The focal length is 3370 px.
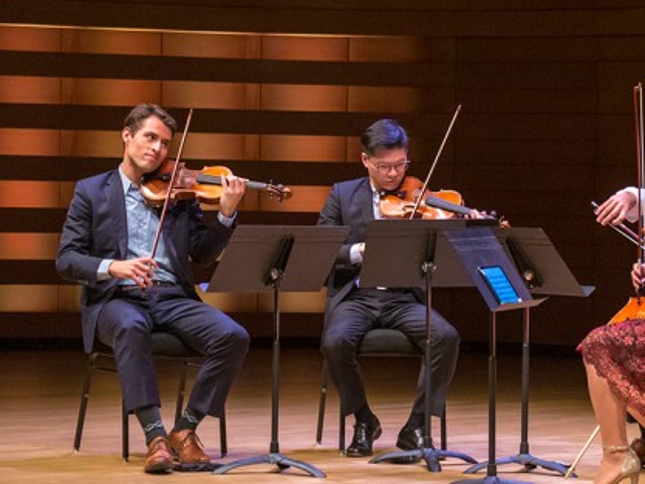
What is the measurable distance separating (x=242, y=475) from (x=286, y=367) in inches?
260

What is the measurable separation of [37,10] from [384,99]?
6.83 feet

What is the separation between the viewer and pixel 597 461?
11.1 metres

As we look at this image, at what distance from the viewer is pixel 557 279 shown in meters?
9.84

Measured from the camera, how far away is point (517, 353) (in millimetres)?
18835

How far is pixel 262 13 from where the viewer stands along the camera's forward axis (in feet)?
61.0

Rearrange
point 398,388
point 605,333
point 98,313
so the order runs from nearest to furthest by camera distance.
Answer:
1. point 605,333
2. point 98,313
3. point 398,388

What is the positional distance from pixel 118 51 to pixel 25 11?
2.40 feet

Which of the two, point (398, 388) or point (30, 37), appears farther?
point (30, 37)

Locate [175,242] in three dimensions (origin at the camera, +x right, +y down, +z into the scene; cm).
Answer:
(-49, 0, 1136)

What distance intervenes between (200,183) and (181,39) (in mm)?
7948

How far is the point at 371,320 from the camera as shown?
11.7m

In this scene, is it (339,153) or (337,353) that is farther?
(339,153)

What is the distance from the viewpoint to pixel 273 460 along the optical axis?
1051cm

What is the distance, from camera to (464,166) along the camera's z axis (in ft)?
62.2

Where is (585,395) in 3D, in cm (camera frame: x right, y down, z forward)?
(118, 69, 1511)

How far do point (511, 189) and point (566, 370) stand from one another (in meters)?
1.82

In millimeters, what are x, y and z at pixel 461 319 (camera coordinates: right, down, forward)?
(793, 441, 19172)

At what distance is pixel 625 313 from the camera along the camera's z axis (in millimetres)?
9961

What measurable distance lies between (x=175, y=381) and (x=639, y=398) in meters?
7.25

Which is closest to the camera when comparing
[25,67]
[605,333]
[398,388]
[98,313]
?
[605,333]

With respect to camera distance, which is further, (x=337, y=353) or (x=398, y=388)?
(x=398, y=388)

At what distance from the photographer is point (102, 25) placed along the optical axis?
18.3m
